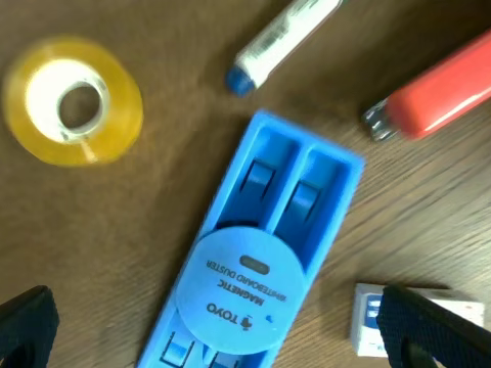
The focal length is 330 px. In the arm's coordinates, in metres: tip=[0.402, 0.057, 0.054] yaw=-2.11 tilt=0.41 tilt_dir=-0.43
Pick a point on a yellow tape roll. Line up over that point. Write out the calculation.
Yellow tape roll: pixel (73, 102)
Where the gripper would land: (223, 262)
Offset right in the picture ≈ -0.075 m
Offset up in the picture ≈ 0.068 m
Picture right, in the arm's axes = (cos(yaw), sin(yaw)) = (cos(-2.11), sin(-2.11)) = (-0.513, -0.858)
Picture up, in the arm's axes = (-sin(yaw), cos(yaw)) = (0.858, -0.513)
Move = offset right * picture right + offset up * picture up = -0.075 * (-0.513, -0.858) + 0.068 * (0.858, -0.513) = (0.097, 0.029) m
Goal = tip + move = (0.402, 0.057) + (0.097, 0.029) = (0.499, 0.086) m
Distance to move = sqrt(0.097^2 + 0.029^2) = 0.101 m
Lined up before the move (within 0.02 m)? 0.101 >= 0.02, so no
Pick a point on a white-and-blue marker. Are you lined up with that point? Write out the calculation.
White-and-blue marker: pixel (287, 36)
Where the gripper would land: (223, 262)
Offset right in the picture ≈ 0.025 m
Offset up in the picture ≈ 0.094 m
Picture right, in the arm's axes = (cos(yaw), sin(yaw)) = (cos(-2.11), sin(-2.11)) = (-0.513, -0.858)
Picture up, in the arm's axes = (-sin(yaw), cos(yaw)) = (0.858, -0.513)
Move = offset right * picture right + offset up * picture up = 0.025 * (-0.513, -0.858) + 0.094 * (0.858, -0.513) = (0.068, -0.070) m
Goal = tip + move = (0.402, 0.057) + (0.068, -0.070) = (0.470, -0.013) m
Distance to move = sqrt(0.068^2 + (-0.070)^2) = 0.098 m
Lined up (within 0.02 m)? 0.098 >= 0.02, so no
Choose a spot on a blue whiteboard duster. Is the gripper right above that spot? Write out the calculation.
Blue whiteboard duster: pixel (262, 257)
Where the gripper would land: (223, 262)
Offset right in the picture ≈ 0.015 m
Offset up in the picture ≈ 0.002 m
Picture right, in the arm's axes = (cos(yaw), sin(yaw)) = (cos(-2.11), sin(-2.11)) = (-0.513, -0.858)
Picture up, in the arm's axes = (-sin(yaw), cos(yaw)) = (0.858, -0.513)
Move = offset right * picture right + offset up * picture up = 0.015 * (-0.513, -0.858) + 0.002 * (0.858, -0.513) = (-0.006, -0.014) m
Goal = tip + move = (0.402, 0.057) + (-0.006, -0.014) = (0.396, 0.043) m
Distance to move = sqrt((-0.006)^2 + (-0.014)^2) = 0.015 m
Lined up (within 0.02 m)? 0.015 < 0.02, so yes
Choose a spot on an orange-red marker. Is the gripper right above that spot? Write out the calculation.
Orange-red marker: pixel (466, 76)
Where the gripper would land: (223, 262)
Offset right in the picture ≈ 0.086 m
Offset up in the picture ≈ 0.072 m
Picture right, in the arm's axes = (cos(yaw), sin(yaw)) = (cos(-2.11), sin(-2.11)) = (-0.513, -0.858)
Picture up, in the arm's axes = (-sin(yaw), cos(yaw)) = (0.858, -0.513)
Move = offset right * picture right + offset up * picture up = 0.086 * (-0.513, -0.858) + 0.072 * (0.858, -0.513) = (0.018, -0.111) m
Goal = tip + move = (0.402, 0.057) + (0.018, -0.111) = (0.420, -0.054) m
Distance to move = sqrt(0.018^2 + (-0.111)^2) = 0.112 m
Lined up (within 0.02 m)? 0.112 >= 0.02, so no
